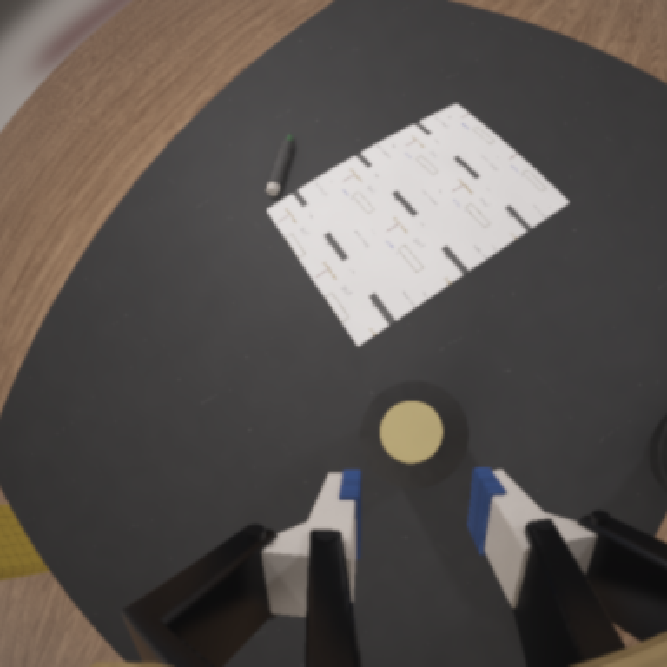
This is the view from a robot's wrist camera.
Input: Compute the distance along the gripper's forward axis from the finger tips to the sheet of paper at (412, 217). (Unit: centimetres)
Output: Approximately 31.6 centimetres
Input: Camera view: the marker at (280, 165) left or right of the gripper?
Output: Left
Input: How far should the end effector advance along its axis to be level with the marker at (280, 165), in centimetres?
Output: Approximately 35.3 centimetres
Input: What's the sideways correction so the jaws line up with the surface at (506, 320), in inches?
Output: Right 4.7 inches
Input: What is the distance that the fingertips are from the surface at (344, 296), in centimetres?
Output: Approximately 30.5 centimetres
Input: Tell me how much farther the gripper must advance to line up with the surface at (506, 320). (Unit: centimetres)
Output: Approximately 26.2 centimetres
